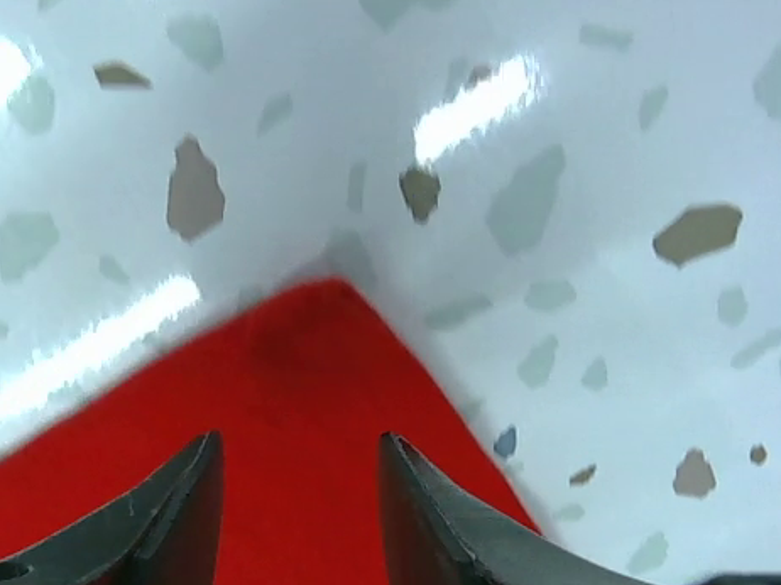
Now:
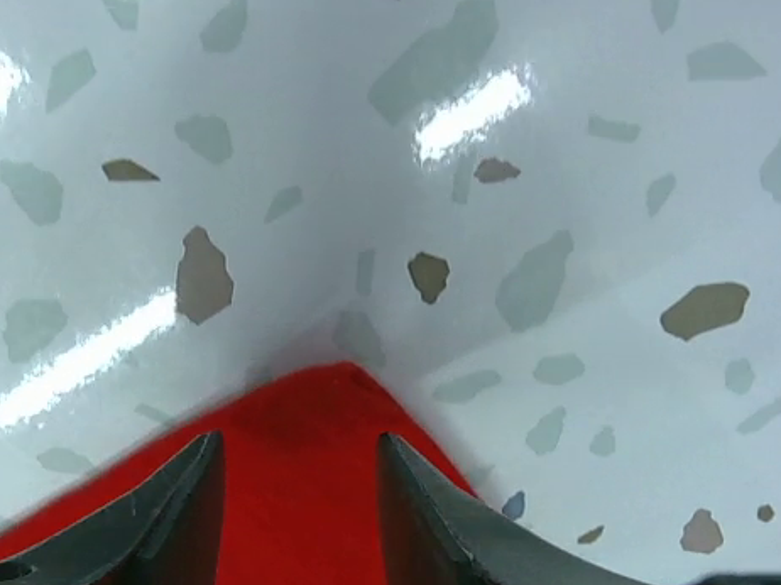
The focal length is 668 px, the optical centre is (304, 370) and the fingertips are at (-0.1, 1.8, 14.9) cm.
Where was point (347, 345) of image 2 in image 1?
[337, 261]
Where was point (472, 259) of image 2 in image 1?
[463, 176]
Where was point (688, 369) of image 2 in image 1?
[680, 299]
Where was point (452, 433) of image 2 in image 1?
[443, 362]
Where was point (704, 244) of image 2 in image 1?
[696, 162]
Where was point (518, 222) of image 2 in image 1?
[509, 136]
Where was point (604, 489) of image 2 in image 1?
[596, 426]
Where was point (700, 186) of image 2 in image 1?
[693, 100]
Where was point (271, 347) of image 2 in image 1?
[262, 265]
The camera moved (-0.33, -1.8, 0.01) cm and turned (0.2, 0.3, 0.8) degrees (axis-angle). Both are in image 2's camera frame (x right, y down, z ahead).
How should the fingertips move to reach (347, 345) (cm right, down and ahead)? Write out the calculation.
In image 1: (337, 261)
Lens distortion: small
Corrected for the turn = (337, 261) rotated by (-0.2, -0.3, -0.8) degrees = (332, 263)
Shift in y = 263 - 345 = -82 px
Pixels from centre = 263 - 370 = -107 px
Depth = (focal length × move down - pixels from centre × move ahead) / shift = (668 × (-1.8) - (-107) × 0.01) / (-82) = (-1202.4 - (-1.07)) / (-82) = -1201.33 / (-82) = 14.7 cm
Right of the camera = (x - centre x) × depth / focal length = (347 - 304) × 14.7 / 668 = 0.9 cm
Down from the camera = (y - centre y) × depth / focal length = (345 - 370) × 14.7 / 668 = -0.6 cm
From the fingertips = (right, down, depth) - fingertips = (0.9, -0.6, 14.7) - (-0.1, 1.8, 14.9) = (1.0, -2.4, -0.2) cm
Between the fingers? no
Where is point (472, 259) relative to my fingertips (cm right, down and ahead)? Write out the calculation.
In image 1: (463, 176)
Lens distortion: small
Corrected for the turn = (463, 176) rotated by (-0.2, -0.3, -0.8) degrees = (456, 177)
Shift in y = 177 - 259 = -82 px
Pixels from centre = 177 - 370 = -193 px
Depth = (focal length × move down - pixels from centre × move ahead) / shift = (668 × (-1.8) - (-193) × 0.01) / (-82) = (-1202.4 - (-1.93)) / (-82) = -1200.47 / (-82) = 14.6 cm
Right of the camera = (x - centre x) × depth / focal length = (472 - 304) × 14.6 / 668 = 3.7 cm
Down from the camera = (y - centre y) × depth / focal length = (259 - 370) × 14.6 / 668 = -2.4 cm
From the fingertips = (right, down, depth) - fingertips = (3.7, -2.4, 14.6) - (-0.1, 1.8, 14.9) = (3.8, -4.2, -0.3) cm
Between the fingers? no
